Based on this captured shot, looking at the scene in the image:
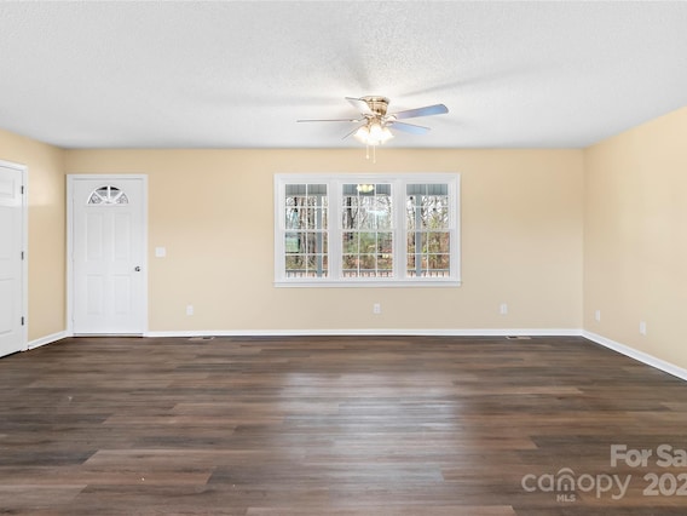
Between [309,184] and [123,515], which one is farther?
[309,184]

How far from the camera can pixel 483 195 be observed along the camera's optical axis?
5.38 metres

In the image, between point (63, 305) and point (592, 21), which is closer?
point (592, 21)

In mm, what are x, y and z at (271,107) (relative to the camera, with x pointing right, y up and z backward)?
(-655, 1375, -3705)

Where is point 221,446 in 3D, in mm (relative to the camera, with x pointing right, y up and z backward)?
(-739, -1146, -2478)

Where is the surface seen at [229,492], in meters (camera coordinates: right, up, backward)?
(-0.57, -1.17, -2.03)

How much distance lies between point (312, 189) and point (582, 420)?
13.1ft

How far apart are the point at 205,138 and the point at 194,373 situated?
2691 millimetres

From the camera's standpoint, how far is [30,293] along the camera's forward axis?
4.87 m

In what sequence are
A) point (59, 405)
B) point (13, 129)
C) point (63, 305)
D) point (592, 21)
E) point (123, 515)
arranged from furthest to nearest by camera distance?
1. point (63, 305)
2. point (13, 129)
3. point (59, 405)
4. point (592, 21)
5. point (123, 515)

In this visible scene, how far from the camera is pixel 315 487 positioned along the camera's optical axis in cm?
206

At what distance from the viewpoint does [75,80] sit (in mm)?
3100

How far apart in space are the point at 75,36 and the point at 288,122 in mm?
2027

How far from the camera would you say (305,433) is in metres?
2.64

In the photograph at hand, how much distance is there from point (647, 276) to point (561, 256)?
1249 mm

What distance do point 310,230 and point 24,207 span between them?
11.0ft

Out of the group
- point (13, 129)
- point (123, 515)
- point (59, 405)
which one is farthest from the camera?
point (13, 129)

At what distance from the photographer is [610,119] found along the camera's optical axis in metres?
4.04

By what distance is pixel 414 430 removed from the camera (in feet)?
8.68

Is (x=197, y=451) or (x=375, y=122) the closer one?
(x=197, y=451)

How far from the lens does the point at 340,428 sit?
8.86 feet

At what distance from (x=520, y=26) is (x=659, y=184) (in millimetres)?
2770

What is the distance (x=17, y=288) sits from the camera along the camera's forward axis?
4.68m
